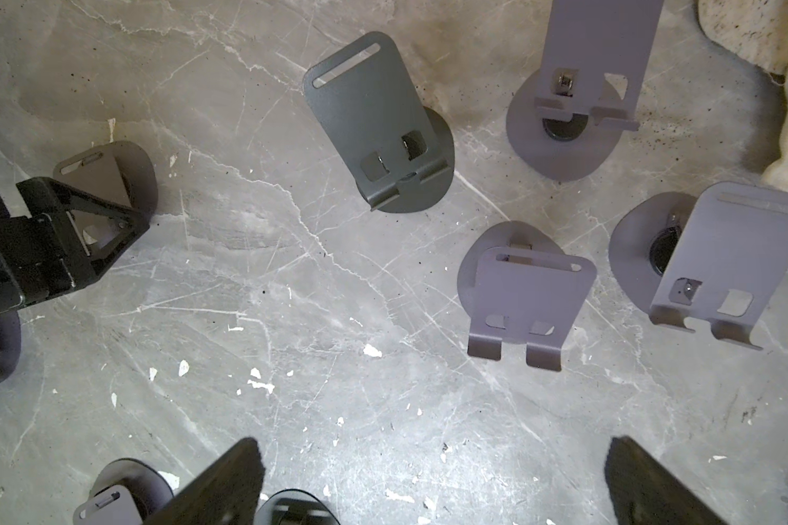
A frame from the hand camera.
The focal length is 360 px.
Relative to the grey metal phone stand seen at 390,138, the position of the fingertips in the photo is lower.
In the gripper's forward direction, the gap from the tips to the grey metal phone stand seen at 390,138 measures 0.166m.
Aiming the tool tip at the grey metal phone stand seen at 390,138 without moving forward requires 0.025m to the left and 0.050m up.
